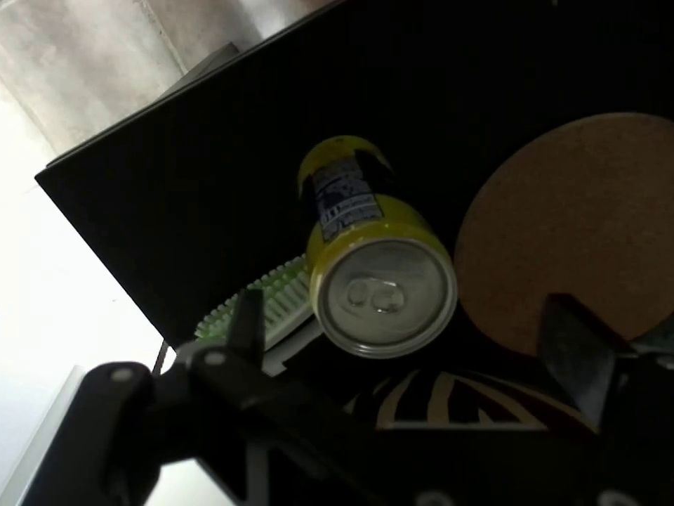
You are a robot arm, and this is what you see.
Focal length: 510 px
> Give the depth of the green-and-white brush at pixel (280,299) relative to the camera.
31.7 centimetres.
> Give the depth of point (78,219) relative to the camera.
31.5 centimetres.
> Give the depth of point (417,344) relative to the camera.
20.6 centimetres.
> Give the depth of the can at pixel (380,254) relative to the camera.
19.1 centimetres.
> Give the depth of point (554,135) relative to the camera.
31.9 centimetres.
